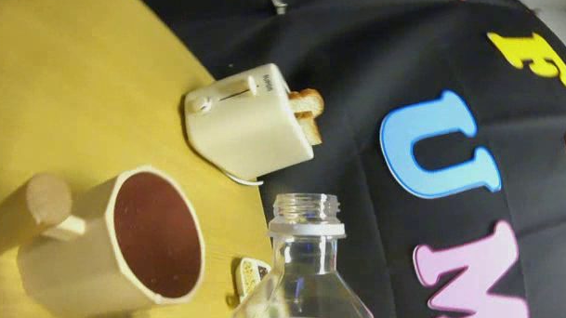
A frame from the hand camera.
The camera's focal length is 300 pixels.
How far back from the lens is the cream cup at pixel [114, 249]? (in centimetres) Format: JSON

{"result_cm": 10.4}

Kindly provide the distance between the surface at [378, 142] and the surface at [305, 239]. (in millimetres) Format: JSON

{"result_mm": 727}

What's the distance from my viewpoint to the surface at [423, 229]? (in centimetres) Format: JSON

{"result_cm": 66.4}

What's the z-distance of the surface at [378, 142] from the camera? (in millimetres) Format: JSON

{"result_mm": 785}

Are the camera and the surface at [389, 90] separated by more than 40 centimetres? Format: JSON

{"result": true}

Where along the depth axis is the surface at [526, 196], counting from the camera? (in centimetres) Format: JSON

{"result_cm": 63.5}

